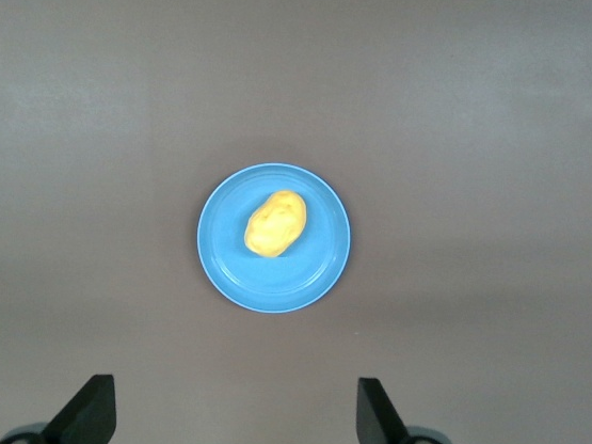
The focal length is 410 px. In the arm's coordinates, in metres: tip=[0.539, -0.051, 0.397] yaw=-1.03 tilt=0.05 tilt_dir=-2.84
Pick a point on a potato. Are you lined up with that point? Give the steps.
Potato: pixel (275, 222)
Going straight down, the gripper lands at: (259, 236)
Error right in the picture ≈ 0.021 m
Error up in the picture ≈ 0.018 m
Picture right, in the arm's axes = (cos(yaw), sin(yaw)) = (cos(-1.03), sin(-1.03)) = (0.515, -0.857)
Picture up, in the arm's axes = (-sin(yaw), cos(yaw)) = (0.857, 0.515)
Move = error right · picture right + error up · picture up = 0.021 · (0.515, -0.857) + 0.018 · (0.857, 0.515) = (0.026, -0.009) m
Target = tip + move = (0.539, -0.051) + (0.026, -0.009) = (0.565, -0.060) m
Distance to move = √(0.026² + (-0.009)²) = 0.028 m
Lined up (within 0.02 m)? 0.028 ≥ 0.02, so no
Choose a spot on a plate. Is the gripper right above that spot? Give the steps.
Plate: pixel (227, 272)
Going straight down, the gripper lands at: (259, 236)
Error right in the picture ≈ -0.045 m
Error up in the picture ≈ -0.057 m
Picture right, in the arm's axes = (cos(yaw), sin(yaw)) = (cos(-1.03), sin(-1.03)) = (0.515, -0.857)
Picture up, in the arm's axes = (-sin(yaw), cos(yaw)) = (0.857, 0.515)
Move = error right · picture right + error up · picture up = -0.045 · (0.515, -0.857) + (-0.057) · (0.857, 0.515) = (-0.072, 0.009) m
Target = tip + move = (0.539, -0.051) + (-0.072, 0.009) = (0.467, -0.042) m
Distance to move = √((-0.072)² + 0.009²) = 0.073 m
Lined up (within 0.02 m)? 0.073 ≥ 0.02, so no
